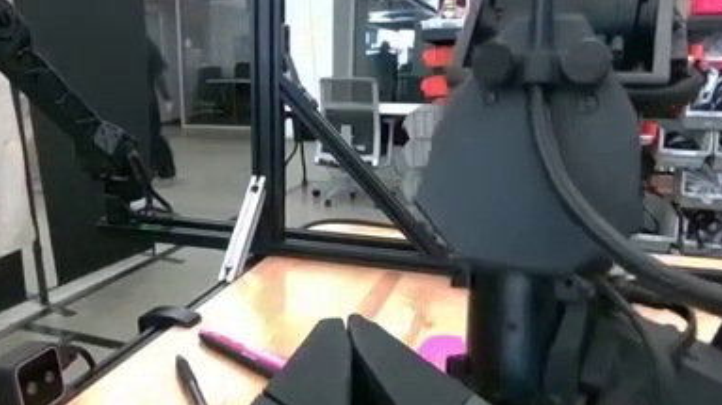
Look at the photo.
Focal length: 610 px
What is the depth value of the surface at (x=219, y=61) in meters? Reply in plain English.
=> The surface at (x=219, y=61) has a depth from the camera of 4.25 meters.
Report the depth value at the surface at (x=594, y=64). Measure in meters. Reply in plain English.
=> In camera coordinates, the surface at (x=594, y=64) has a depth of 0.19 meters.
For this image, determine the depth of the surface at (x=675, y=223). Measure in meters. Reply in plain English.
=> The camera depth at the surface at (x=675, y=223) is 1.98 meters.
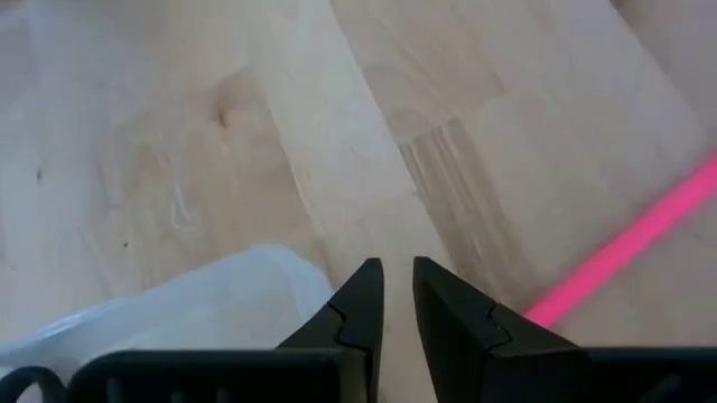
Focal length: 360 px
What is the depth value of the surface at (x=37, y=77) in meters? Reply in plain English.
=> The surface at (x=37, y=77) has a depth from the camera of 0.23 meters.
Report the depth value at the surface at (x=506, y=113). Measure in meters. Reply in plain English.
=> In camera coordinates, the surface at (x=506, y=113) has a depth of 0.13 meters.
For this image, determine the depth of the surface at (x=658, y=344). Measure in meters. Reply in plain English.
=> The camera depth at the surface at (x=658, y=344) is 0.11 meters.
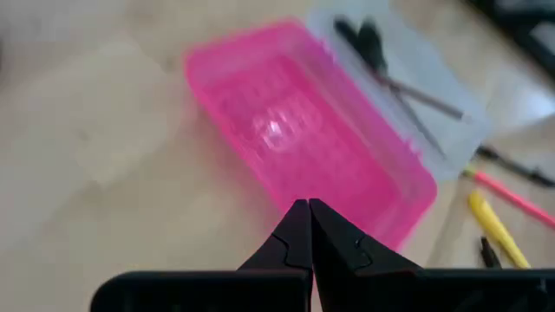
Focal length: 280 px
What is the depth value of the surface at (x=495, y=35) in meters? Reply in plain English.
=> The surface at (x=495, y=35) has a depth from the camera of 0.51 meters.
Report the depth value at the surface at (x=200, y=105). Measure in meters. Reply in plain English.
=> In camera coordinates, the surface at (x=200, y=105) has a depth of 0.24 meters.
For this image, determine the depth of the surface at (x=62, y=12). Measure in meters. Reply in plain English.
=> The camera depth at the surface at (x=62, y=12) is 0.22 meters.
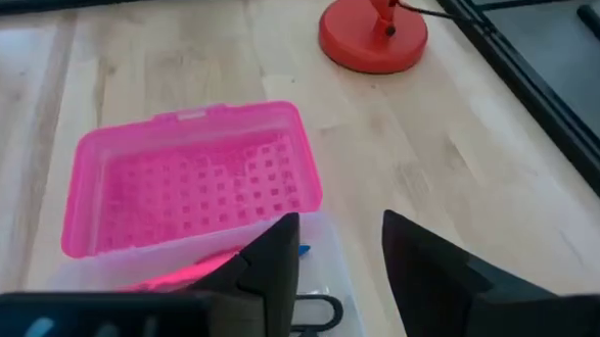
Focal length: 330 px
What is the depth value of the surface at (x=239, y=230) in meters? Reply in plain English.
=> The surface at (x=239, y=230) has a depth from the camera of 0.26 meters.
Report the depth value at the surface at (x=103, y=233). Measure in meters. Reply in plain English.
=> In camera coordinates, the surface at (x=103, y=233) has a depth of 0.28 meters.
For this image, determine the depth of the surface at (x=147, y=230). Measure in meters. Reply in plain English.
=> The camera depth at the surface at (x=147, y=230) is 0.28 meters.
